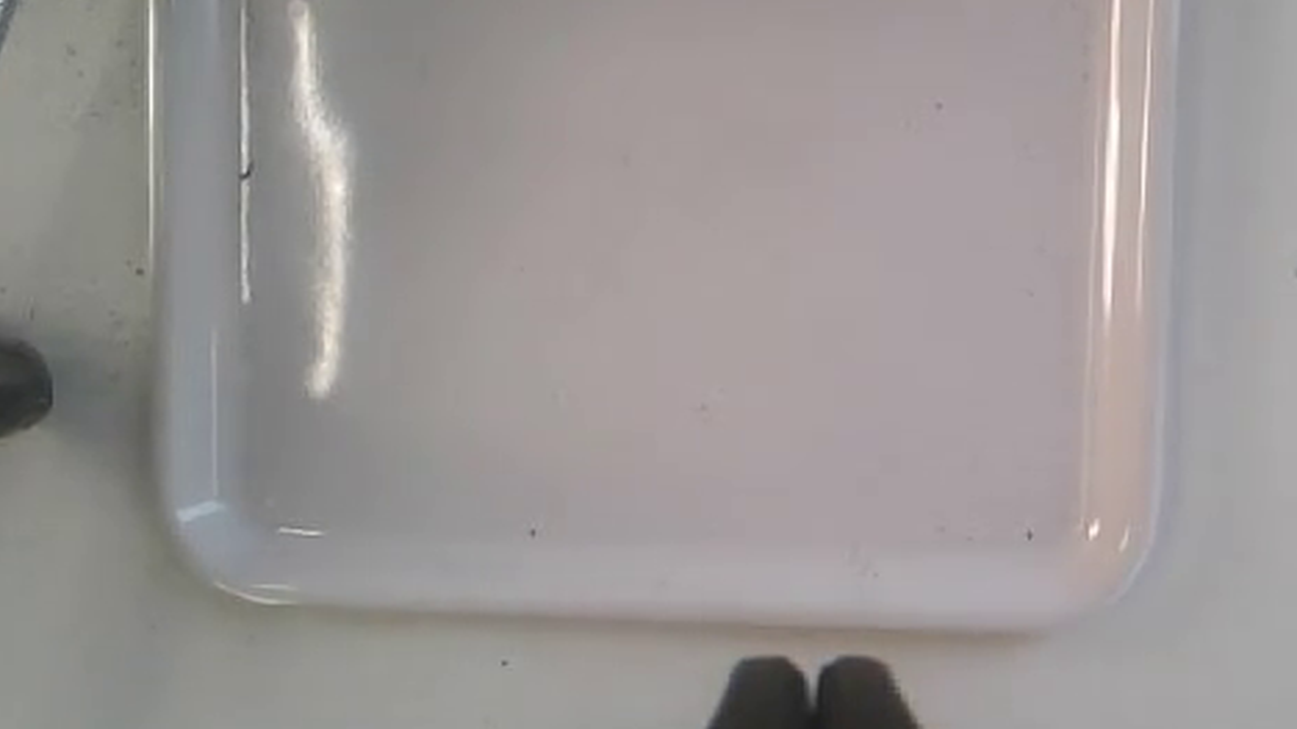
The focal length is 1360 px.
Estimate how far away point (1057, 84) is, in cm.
35.3
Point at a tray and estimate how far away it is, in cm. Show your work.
Position in the image: (658, 248)
Endpoints: (156, 252), (1165, 252)
Size in pixels = 1165 − 156 = 1009 px
Actual size ≈ 26.7 cm
Depth = focal length × actual size ÷ size in pixels = 1360 × 26.7 ÷ 1009 = 36.0 cm
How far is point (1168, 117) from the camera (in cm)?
35.0
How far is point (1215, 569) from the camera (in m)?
0.34
